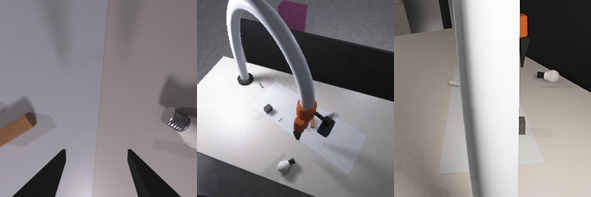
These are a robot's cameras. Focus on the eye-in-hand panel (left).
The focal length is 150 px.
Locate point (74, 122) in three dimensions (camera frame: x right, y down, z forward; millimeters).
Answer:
(-34, 33, 206)

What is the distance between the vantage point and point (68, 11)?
18.4 centimetres

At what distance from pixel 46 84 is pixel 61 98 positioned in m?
0.03

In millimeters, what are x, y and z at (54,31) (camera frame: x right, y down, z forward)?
(-55, -85, 186)

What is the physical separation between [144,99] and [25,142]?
0.587 ft

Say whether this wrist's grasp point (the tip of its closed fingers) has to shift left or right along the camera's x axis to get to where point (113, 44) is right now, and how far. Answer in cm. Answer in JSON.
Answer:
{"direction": "right", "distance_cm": 2.1}

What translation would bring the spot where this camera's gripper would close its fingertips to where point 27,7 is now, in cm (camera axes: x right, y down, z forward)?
(-8.5, -16.7, 3.4)

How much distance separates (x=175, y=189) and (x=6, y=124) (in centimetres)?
27.9

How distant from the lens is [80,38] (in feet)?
0.62

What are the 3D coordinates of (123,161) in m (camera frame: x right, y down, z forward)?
(0.038, 0.096, 0.223)

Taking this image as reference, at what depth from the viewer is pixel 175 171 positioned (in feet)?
0.77

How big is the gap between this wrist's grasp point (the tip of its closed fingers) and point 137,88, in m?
0.11

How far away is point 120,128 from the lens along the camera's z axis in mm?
215

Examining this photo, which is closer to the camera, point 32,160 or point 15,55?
point 15,55

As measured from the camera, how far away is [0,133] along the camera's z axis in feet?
0.60

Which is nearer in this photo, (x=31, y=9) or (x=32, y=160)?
(x=31, y=9)

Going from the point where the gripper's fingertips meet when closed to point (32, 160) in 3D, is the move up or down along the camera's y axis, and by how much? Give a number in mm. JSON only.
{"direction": "down", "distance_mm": 33}

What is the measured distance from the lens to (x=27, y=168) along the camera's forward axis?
0.21 m

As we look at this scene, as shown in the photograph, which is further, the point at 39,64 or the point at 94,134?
the point at 94,134

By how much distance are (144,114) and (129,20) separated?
132 mm

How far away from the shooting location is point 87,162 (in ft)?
0.71

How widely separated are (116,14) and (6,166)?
25.7cm

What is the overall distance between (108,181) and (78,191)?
0.159 feet

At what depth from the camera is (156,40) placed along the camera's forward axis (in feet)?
0.65

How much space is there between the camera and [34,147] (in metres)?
0.21
